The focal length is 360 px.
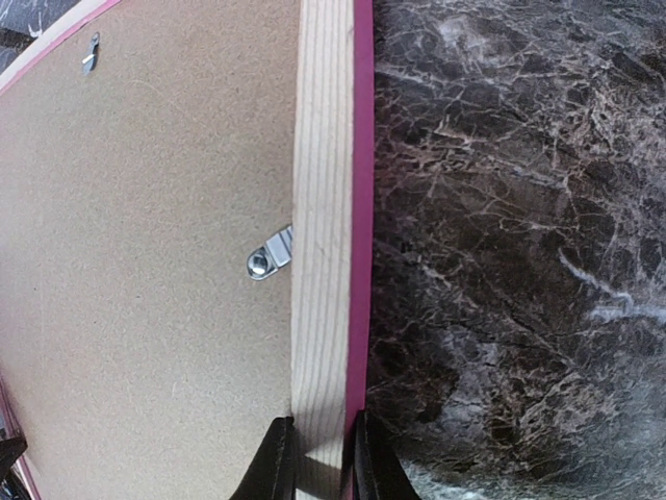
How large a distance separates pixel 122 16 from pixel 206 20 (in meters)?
0.061

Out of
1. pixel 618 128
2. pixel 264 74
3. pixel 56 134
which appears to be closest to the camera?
pixel 618 128

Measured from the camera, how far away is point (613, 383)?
0.232 ft

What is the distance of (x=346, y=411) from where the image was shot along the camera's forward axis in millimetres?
76

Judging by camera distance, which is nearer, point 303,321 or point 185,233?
point 303,321

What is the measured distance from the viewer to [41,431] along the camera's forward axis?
0.576 feet

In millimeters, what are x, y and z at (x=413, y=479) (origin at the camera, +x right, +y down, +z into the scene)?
(28, 72, 94)

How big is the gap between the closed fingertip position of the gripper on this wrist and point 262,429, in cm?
2.1

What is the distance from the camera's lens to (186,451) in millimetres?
116

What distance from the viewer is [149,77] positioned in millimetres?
112

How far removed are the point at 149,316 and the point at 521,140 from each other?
0.425ft

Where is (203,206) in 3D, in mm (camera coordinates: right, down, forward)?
(-37, -13, 104)

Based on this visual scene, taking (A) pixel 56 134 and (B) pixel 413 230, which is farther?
(A) pixel 56 134

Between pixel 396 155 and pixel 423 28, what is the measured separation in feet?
0.128

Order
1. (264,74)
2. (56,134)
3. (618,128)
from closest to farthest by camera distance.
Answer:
(618,128)
(264,74)
(56,134)

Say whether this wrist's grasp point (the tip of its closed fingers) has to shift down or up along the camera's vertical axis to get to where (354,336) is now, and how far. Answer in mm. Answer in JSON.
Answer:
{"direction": "up", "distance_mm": 32}

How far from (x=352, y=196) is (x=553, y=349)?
0.066 metres

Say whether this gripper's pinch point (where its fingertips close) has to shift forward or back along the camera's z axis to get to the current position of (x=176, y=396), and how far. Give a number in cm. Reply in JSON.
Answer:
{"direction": "forward", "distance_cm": 2.0}

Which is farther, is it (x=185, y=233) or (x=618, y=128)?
(x=185, y=233)

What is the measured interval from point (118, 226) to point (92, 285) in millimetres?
33

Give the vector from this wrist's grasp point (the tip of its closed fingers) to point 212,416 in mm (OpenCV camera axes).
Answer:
(-38, 4, 15)

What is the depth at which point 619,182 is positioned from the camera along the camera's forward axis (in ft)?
0.225

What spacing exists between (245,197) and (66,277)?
110 mm

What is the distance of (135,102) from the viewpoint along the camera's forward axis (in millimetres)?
115

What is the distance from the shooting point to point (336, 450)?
7.7 centimetres

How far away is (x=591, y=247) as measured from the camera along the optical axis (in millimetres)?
73

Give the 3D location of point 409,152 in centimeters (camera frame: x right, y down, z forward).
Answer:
(2.3, -2.6, 9.0)
